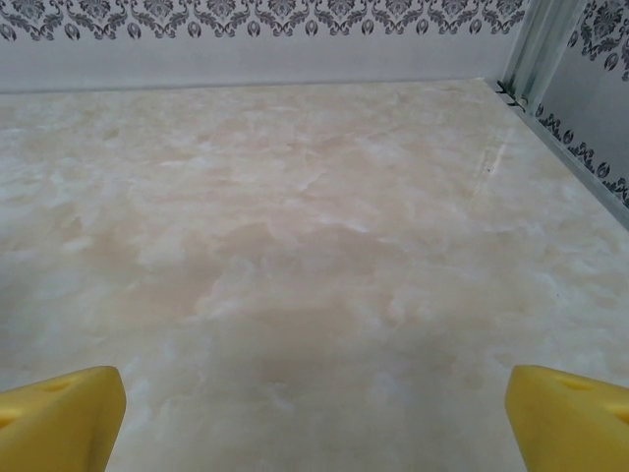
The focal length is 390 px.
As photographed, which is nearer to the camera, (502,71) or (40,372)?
(40,372)

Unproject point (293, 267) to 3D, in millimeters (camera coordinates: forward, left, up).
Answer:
(229, 13, -16)

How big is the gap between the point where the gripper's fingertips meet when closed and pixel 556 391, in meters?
0.051

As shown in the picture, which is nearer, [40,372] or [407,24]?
[40,372]

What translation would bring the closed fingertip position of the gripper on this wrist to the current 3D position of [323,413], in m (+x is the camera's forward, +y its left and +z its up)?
(0.078, -0.003, -0.042)

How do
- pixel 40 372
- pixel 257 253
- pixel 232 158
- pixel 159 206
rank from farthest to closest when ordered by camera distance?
1. pixel 232 158
2. pixel 159 206
3. pixel 257 253
4. pixel 40 372

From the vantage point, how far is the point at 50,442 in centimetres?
7.0

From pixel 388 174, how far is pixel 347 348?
0.497 feet

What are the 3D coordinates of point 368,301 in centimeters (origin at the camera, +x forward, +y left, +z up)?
(21.4, -2.9, -3.4)

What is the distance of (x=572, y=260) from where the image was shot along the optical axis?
0.782 feet

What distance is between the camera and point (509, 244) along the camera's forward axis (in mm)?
247

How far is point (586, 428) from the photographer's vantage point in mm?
68

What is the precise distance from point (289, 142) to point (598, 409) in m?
0.289

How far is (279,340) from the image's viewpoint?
19.6 centimetres

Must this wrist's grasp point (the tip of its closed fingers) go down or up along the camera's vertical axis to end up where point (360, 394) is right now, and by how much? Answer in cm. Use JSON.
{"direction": "down", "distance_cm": 3.6}

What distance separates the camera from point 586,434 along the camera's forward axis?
0.224 feet

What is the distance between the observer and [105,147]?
0.312 meters

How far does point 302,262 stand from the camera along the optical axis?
0.762ft

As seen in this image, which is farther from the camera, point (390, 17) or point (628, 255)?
point (390, 17)

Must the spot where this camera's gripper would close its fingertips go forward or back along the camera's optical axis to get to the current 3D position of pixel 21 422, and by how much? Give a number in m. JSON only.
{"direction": "back", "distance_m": 0.027}

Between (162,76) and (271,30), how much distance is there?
12.7cm

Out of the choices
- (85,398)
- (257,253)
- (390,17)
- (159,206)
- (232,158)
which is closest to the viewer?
(85,398)

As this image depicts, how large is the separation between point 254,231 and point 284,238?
0.068 ft

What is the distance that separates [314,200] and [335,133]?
0.092 metres

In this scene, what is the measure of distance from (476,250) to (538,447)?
0.569ft

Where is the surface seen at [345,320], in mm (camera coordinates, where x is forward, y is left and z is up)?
(205, -16, -42)

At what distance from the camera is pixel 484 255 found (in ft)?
0.785
